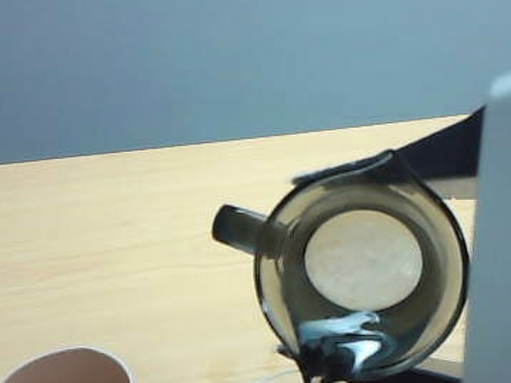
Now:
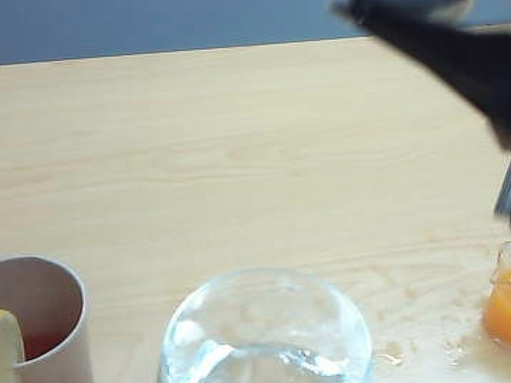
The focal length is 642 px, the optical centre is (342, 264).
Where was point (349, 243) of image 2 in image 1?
hidden
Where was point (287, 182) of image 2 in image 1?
hidden
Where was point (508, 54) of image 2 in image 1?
moved
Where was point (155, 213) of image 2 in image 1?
[196, 298]
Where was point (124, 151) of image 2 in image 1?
[167, 238]
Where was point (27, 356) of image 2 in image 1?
out of view
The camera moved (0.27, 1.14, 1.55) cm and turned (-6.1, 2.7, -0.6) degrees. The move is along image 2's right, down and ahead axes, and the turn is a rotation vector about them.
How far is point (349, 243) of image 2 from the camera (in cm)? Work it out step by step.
Match in image 1: hidden, so can't triangulate
Depth by eye ≈ 52.2 cm
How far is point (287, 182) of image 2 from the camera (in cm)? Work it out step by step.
Match in image 1: hidden, so can't triangulate
Depth by eye ≈ 56.7 cm
